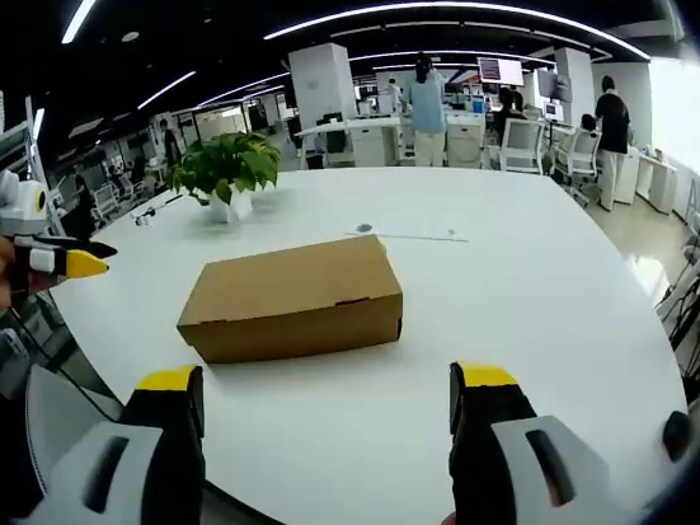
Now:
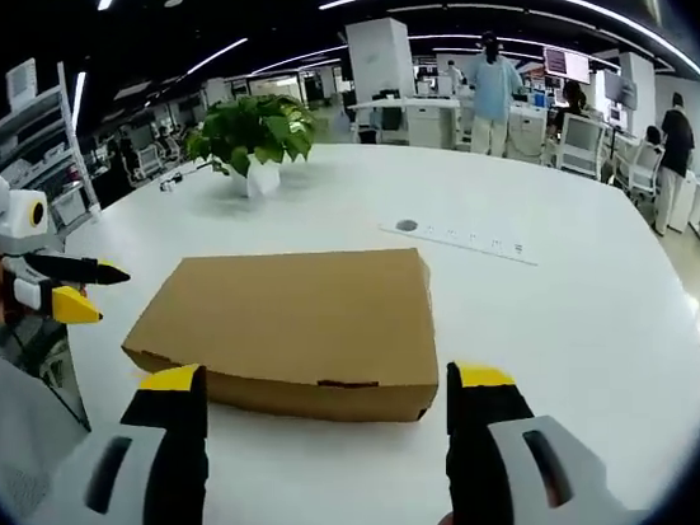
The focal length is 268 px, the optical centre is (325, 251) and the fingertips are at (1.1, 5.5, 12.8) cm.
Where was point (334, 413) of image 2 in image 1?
[333, 343]
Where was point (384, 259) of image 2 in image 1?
[352, 244]
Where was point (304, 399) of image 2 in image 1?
[318, 330]
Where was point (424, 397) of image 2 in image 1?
[396, 309]
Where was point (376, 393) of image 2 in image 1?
[366, 308]
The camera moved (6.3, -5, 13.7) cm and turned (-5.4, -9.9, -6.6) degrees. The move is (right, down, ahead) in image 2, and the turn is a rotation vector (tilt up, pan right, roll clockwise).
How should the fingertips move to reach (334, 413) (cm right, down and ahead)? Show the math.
Match in image 1: (333, 343)
Lens distortion: too large to triangulate
Estimated depth ≈ 19.9 cm
Right of the camera ≈ 0.8 cm
Down from the camera ≈ 13.9 cm
From the fingertips = (right, down, depth) - fingertips = (0.8, 13.9, 19.9) - (1.1, 5.5, 12.8) = (-0.3, 8.4, 7.1) cm
Would the fingertips close on that exact spot? no
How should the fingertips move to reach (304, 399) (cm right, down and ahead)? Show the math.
Match in image 1: (318, 330)
Lens distortion: too large to triangulate
Estimated depth ≈ 18.3 cm
Right of the camera ≈ -1.6 cm
Down from the camera ≈ 11.4 cm
From the fingertips = (right, down, depth) - fingertips = (-1.6, 11.4, 18.3) - (1.1, 5.5, 12.8) = (-2.7, 5.9, 5.5) cm
Would the fingertips close on that exact spot? no
